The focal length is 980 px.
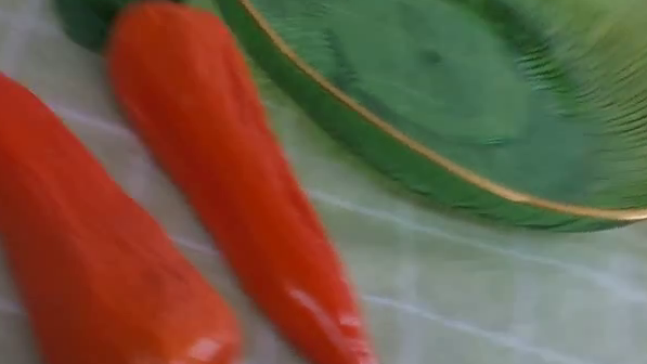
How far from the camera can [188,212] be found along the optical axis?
0.297 m

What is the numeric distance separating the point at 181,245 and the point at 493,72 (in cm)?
20.6

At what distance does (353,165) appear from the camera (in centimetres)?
34.8

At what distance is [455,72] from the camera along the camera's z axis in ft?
1.399

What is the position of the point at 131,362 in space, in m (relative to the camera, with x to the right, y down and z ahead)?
(-0.042, 0.040, 0.215)

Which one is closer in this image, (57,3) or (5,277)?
(5,277)

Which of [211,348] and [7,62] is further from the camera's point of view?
[7,62]

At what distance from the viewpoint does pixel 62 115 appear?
303 millimetres

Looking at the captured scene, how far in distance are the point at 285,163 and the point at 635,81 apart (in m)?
0.229

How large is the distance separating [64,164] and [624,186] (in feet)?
0.795

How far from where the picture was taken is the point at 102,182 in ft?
0.831

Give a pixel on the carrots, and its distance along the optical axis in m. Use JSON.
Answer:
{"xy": [77, 250], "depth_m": 0.232}

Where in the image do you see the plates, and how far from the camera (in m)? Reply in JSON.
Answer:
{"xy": [462, 33], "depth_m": 0.454}

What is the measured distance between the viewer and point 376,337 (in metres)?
0.298

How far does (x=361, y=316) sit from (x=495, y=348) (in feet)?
0.166

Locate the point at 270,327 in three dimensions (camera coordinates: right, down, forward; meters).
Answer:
(-0.015, 0.042, 0.281)

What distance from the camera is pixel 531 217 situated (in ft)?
1.100

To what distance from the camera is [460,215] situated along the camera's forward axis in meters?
0.357
